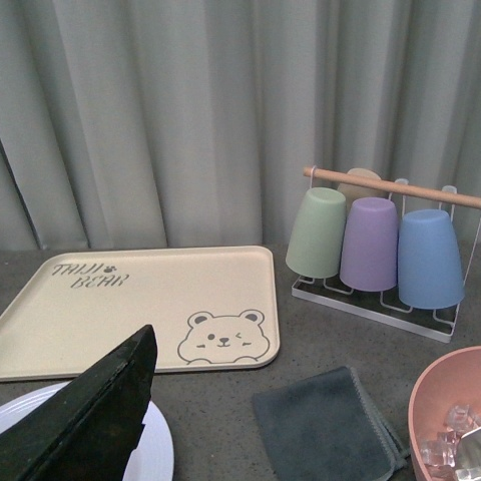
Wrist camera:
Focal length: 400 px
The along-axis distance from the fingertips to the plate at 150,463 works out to 136 mm.
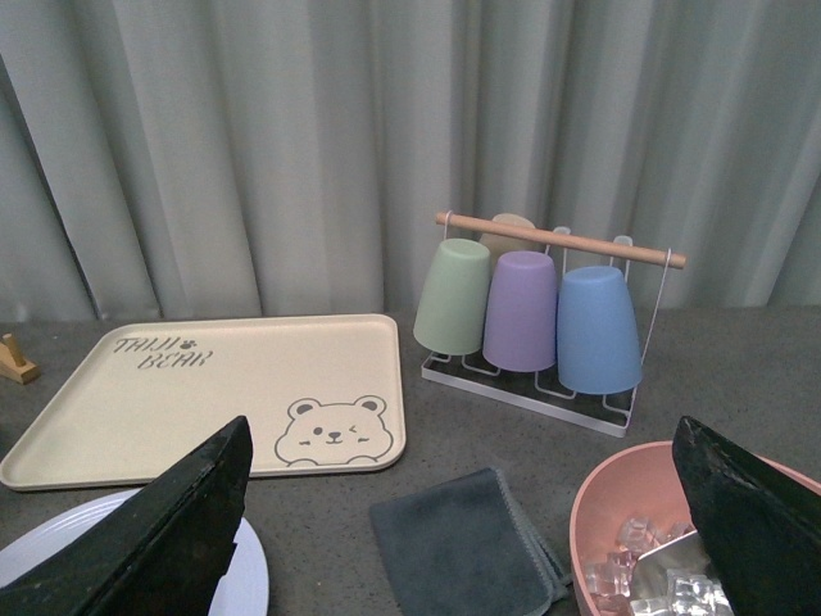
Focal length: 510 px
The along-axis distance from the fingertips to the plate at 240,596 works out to 133 mm.
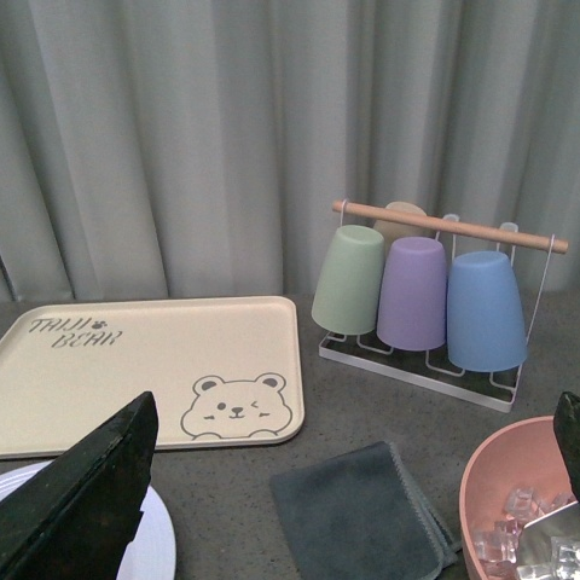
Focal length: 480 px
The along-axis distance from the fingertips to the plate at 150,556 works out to 137 mm.
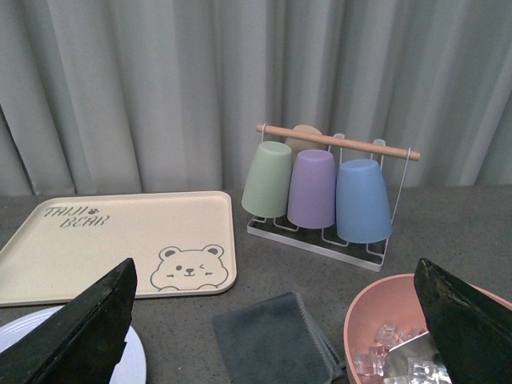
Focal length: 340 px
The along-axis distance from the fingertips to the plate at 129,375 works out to 136 mm.
